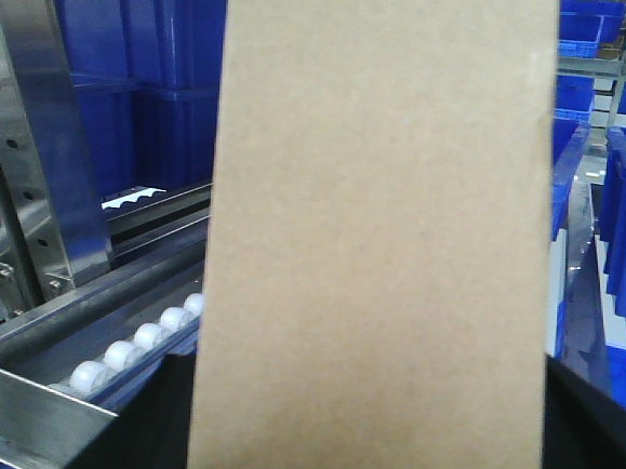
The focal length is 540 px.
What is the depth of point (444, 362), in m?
0.08
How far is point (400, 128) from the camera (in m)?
0.08
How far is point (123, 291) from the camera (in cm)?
57.2
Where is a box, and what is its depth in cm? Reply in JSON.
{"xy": [378, 260], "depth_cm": 8.2}
